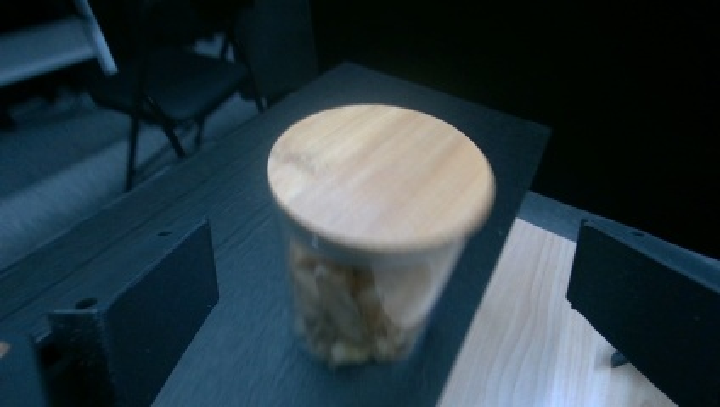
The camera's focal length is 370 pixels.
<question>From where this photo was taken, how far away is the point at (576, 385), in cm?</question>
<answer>38.8 cm</answer>
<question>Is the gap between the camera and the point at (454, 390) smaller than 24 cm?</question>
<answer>Nope</answer>
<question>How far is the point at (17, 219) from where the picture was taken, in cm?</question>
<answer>129.1 cm</answer>
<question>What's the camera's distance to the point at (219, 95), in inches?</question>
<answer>46.3 in</answer>
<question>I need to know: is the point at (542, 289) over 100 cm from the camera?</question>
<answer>Nope</answer>
